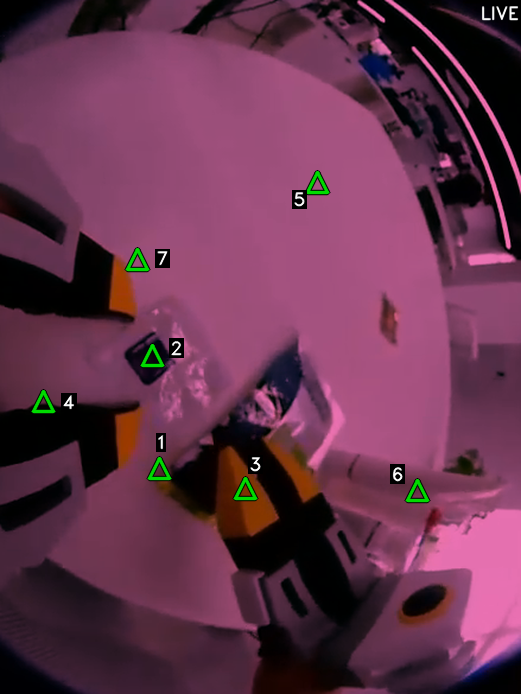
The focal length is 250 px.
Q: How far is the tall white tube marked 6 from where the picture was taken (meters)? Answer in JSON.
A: {"result_m": 0.157}
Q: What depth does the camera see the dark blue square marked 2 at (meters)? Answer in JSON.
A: {"result_m": 0.130}
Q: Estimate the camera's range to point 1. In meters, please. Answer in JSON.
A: {"result_m": 0.130}
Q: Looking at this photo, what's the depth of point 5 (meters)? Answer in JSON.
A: {"result_m": 0.241}
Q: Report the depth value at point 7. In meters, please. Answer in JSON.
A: {"result_m": 0.124}
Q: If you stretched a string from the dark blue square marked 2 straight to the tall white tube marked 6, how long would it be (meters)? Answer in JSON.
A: {"result_m": 0.226}
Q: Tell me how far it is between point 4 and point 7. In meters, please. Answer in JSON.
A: {"result_m": 0.093}
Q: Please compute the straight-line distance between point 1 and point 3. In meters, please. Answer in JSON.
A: {"result_m": 0.058}
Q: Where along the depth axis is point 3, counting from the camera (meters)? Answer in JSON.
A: {"result_m": 0.107}
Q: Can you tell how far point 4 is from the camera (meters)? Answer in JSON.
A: {"result_m": 0.089}
